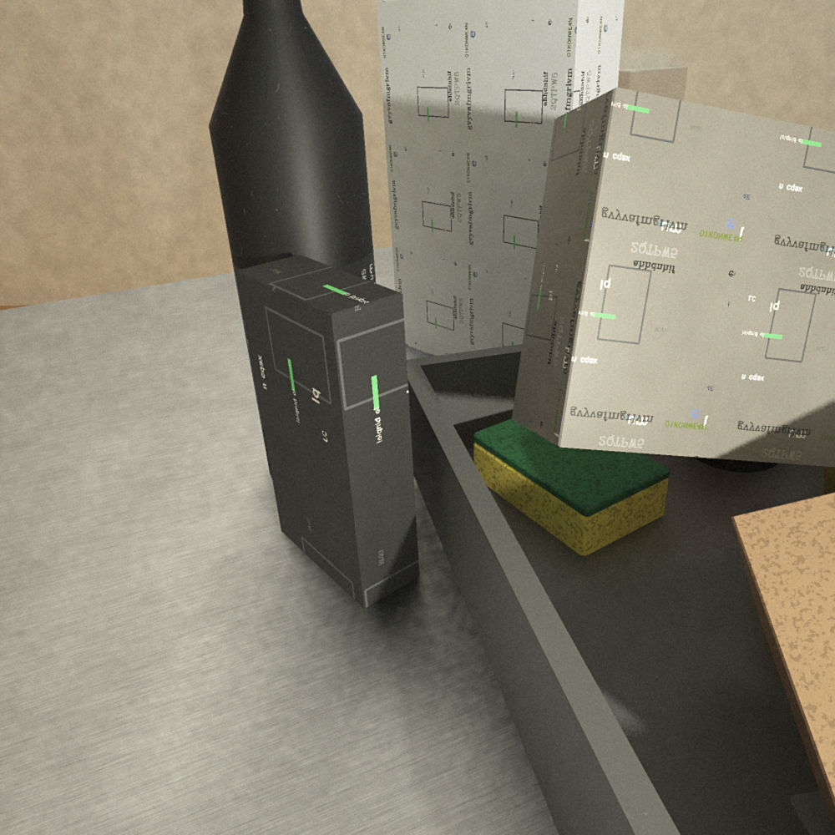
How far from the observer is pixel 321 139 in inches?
15.18

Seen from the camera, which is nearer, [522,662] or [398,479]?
[522,662]

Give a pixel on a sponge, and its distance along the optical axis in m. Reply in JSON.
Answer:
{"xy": [571, 485], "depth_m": 0.419}

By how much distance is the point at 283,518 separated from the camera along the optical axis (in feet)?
1.455

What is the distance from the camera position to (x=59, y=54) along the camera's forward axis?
9.662 ft

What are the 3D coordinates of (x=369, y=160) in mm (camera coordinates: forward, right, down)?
(3048, -203, -1087)

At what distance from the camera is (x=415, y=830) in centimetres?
28.4

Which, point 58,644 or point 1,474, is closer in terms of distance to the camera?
point 58,644

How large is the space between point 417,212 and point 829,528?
0.452 m

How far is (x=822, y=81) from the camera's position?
2769 mm

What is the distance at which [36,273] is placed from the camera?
3.423m

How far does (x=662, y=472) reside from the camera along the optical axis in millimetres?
426

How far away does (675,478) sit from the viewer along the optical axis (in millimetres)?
480

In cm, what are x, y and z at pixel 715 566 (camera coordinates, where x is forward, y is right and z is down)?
(40.4, 16.7, 8.4)

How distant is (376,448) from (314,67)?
207mm

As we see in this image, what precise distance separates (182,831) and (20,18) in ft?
11.438

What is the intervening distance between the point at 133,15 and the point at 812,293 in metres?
3.231

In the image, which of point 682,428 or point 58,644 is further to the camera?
point 58,644
